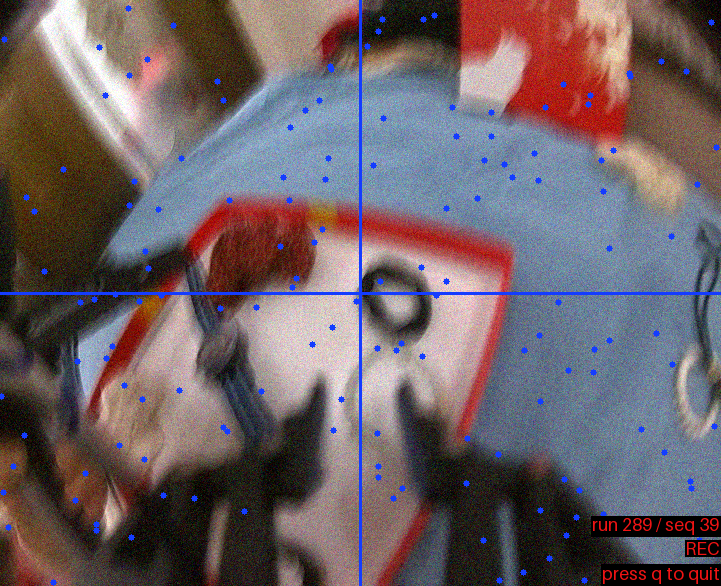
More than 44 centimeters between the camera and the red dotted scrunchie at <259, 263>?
No.
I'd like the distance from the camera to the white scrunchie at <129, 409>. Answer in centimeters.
Approximately 13.1 centimeters.
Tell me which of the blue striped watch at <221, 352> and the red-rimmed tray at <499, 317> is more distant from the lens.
The blue striped watch.
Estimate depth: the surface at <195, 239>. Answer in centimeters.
Approximately 23.9 centimeters.
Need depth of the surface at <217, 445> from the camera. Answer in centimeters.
Approximately 14.6 centimeters.
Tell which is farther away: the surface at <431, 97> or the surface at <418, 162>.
The surface at <431, 97>.
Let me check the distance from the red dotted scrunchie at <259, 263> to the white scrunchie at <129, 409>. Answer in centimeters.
Approximately 13.4 centimeters.
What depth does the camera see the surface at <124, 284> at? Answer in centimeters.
Approximately 9.3 centimeters.
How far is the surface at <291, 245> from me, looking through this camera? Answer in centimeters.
Approximately 19.1 centimeters.
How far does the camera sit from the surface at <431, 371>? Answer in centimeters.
Approximately 14.7 centimeters.
